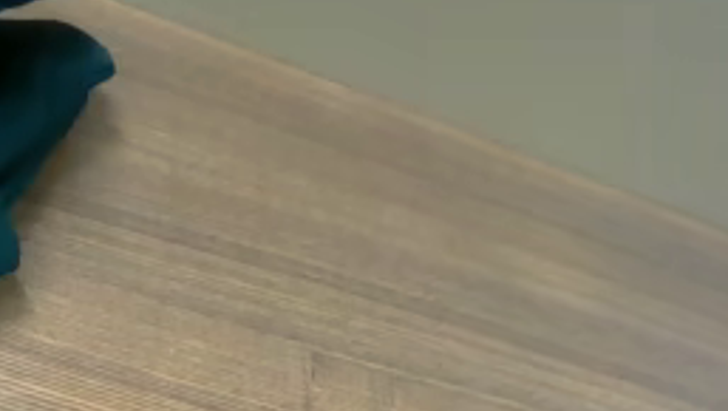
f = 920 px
Q1. Say whether the surface at column 715, row 310 sits closer to the lens than the surface at column 199, row 296 does. Answer yes or no.
A1. No

Q2. Give me the direct distance from the surface at column 199, row 296 to the surface at column 443, row 384. Answer in mm. Digits only.
A2. 115

Q3. Identify the one closer to the camera: the surface at column 310, row 143 or the surface at column 361, row 273.
A3. surface at column 361, row 273

